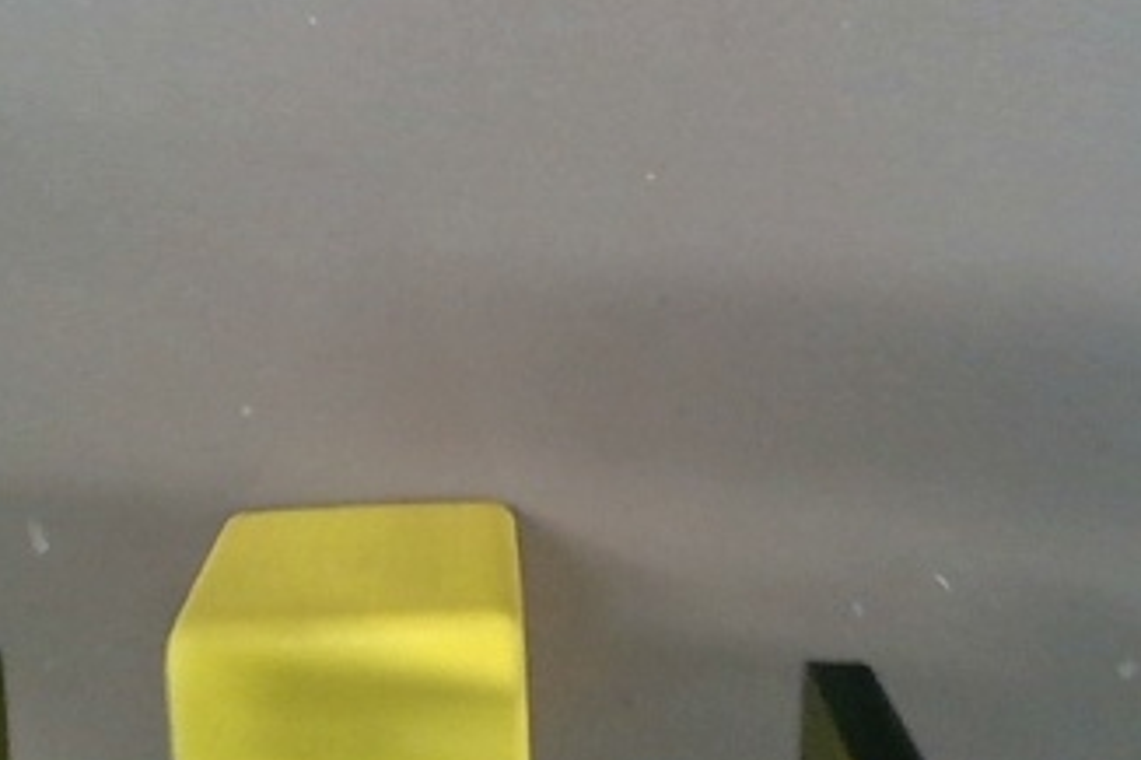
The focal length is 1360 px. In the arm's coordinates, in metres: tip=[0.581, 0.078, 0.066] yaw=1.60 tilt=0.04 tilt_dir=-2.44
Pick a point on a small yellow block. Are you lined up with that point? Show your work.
Small yellow block: at (344, 642)
Spot straight below the gripper: (435, 591)
Offset right in the image: about -0.012 m
Offset up in the image: about -0.005 m
Image right, in the arm's axes = (cos(yaw), sin(yaw)) = (cos(1.60), sin(1.60)) = (-0.029, 1.000)
Image up, in the arm's axes = (-sin(yaw), cos(yaw)) = (-1.000, -0.029)
Move = offset right * image right + offset up * image up = -0.012 * (-0.029, 1.000) + (-0.005) * (-1.000, -0.029) = (0.005, -0.012) m
Target = tip + move = (0.581, 0.078) + (0.005, -0.012) = (0.586, 0.066) m
Length of the move = sqrt(0.005^2 + (-0.012)^2) = 0.013 m
Lined up (within 0.02 m)? 0.013 < 0.02, so yes
